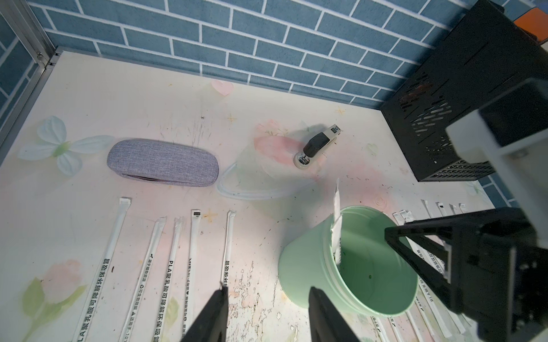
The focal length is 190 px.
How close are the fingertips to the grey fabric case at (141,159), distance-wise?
28.8 centimetres
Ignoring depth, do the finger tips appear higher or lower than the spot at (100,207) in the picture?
lower
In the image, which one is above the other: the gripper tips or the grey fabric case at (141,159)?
the grey fabric case at (141,159)
